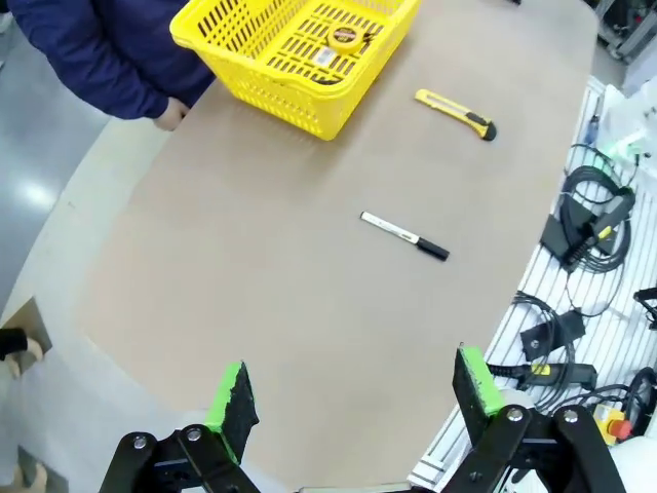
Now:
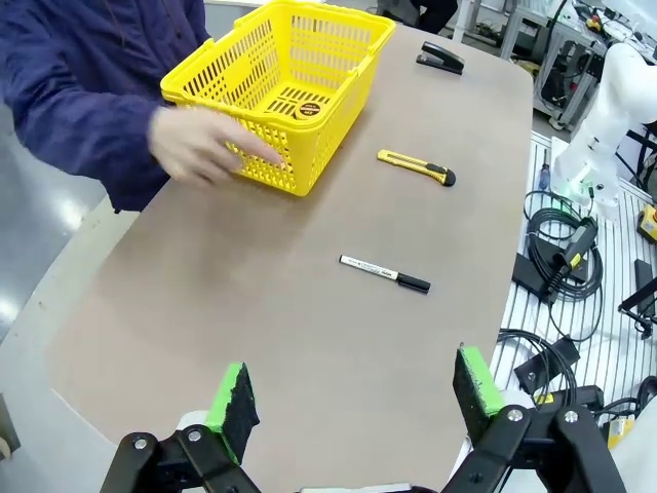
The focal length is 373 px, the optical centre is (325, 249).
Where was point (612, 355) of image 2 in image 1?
[617, 336]
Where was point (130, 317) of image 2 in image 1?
[152, 262]
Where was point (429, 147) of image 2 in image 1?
[473, 90]
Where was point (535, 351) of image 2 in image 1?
[543, 319]
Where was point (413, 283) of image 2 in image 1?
[431, 250]
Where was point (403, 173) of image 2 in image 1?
[441, 118]
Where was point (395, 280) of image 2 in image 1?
[415, 244]
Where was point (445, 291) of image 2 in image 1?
[462, 261]
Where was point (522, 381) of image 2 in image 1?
[525, 346]
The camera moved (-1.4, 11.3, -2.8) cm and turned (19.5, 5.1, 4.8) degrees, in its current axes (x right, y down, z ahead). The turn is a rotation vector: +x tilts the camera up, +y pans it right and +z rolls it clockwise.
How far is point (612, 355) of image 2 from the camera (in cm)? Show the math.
Same point in image 1: (617, 336)
Lens distortion: too large to triangulate
Depth by eye ≈ 61.4 cm
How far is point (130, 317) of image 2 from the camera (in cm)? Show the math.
Same point in image 1: (152, 262)
Lens distortion: too large to triangulate
Depth by eye ≈ 48.9 cm
